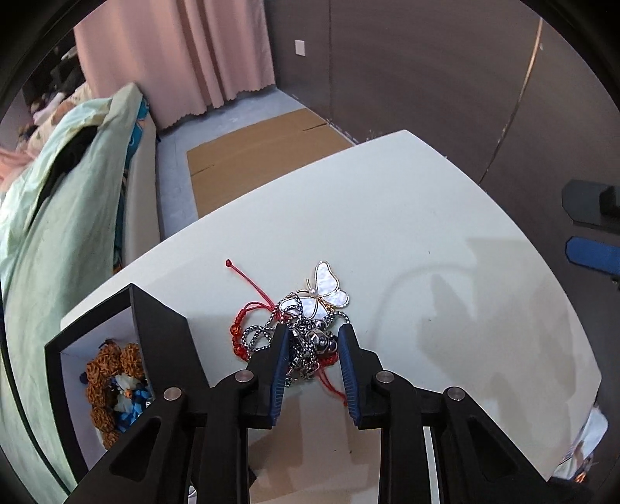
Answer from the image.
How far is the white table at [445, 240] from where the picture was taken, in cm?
16
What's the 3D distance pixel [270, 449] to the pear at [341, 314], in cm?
not in frame
